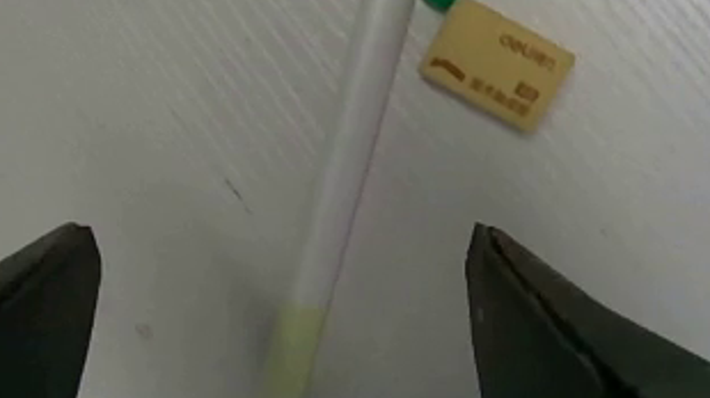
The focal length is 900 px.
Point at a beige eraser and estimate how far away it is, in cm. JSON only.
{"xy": [488, 60], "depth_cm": 21.9}
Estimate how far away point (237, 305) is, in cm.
25.6
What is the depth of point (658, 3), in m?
0.217
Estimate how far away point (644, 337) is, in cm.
9.8
